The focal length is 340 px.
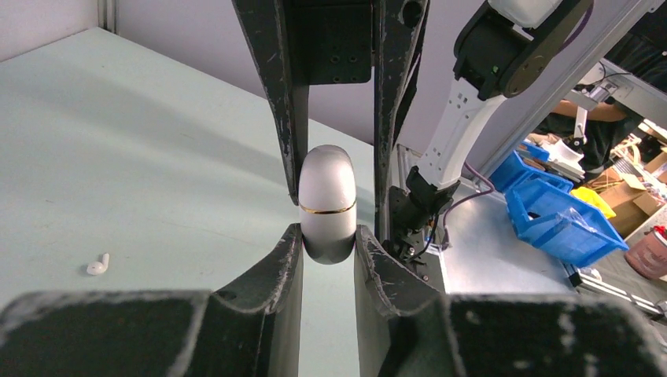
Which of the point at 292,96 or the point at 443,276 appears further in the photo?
the point at 443,276

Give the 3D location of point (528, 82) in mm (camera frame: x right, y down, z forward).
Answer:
(241, -133, 422)

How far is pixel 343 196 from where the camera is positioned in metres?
0.127

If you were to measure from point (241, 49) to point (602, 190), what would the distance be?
4080 mm

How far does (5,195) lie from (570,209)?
1046 millimetres

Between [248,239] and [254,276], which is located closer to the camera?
[254,276]

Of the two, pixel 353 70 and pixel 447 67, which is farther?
pixel 447 67

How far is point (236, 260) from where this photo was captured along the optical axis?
0.482 metres

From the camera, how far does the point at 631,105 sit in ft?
3.106

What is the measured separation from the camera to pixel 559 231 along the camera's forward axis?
789 mm

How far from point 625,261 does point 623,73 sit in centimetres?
292.3

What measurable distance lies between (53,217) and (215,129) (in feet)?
1.049

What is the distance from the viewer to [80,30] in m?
0.737

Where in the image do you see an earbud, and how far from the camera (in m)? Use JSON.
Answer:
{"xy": [97, 266], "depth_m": 0.389}

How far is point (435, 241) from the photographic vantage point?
697mm

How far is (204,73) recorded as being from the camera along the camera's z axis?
0.872 m

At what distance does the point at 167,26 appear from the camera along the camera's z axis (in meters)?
0.809

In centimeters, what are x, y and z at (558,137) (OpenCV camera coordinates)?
(94.7, -21.7, 142.7)
